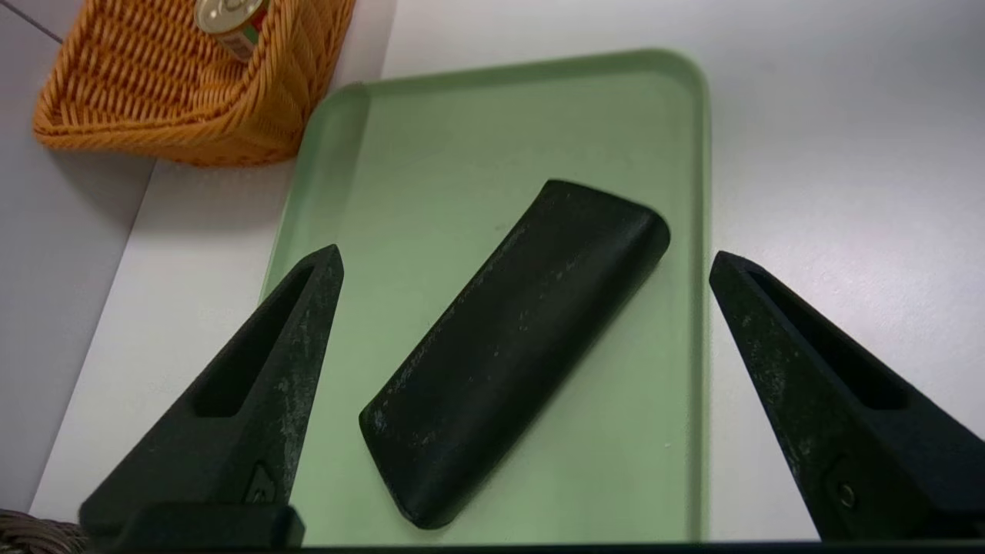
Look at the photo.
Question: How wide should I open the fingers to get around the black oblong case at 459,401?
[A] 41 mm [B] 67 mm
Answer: [B]

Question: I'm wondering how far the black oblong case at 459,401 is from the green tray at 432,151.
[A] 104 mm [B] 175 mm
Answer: [B]

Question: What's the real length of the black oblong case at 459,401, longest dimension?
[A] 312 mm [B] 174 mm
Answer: [B]

